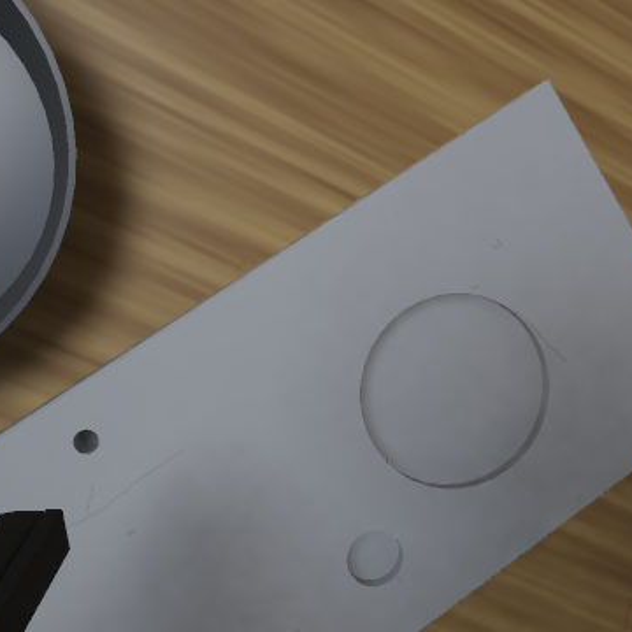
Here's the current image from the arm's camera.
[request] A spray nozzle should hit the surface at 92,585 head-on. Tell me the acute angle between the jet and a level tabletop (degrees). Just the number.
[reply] 90
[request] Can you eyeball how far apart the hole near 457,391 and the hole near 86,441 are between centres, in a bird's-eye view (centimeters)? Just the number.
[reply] 7
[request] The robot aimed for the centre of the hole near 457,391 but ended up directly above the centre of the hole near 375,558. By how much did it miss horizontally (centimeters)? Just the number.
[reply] 3
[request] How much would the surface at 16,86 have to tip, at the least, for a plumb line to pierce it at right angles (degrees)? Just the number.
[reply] 0
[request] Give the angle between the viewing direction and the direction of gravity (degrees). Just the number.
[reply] 8
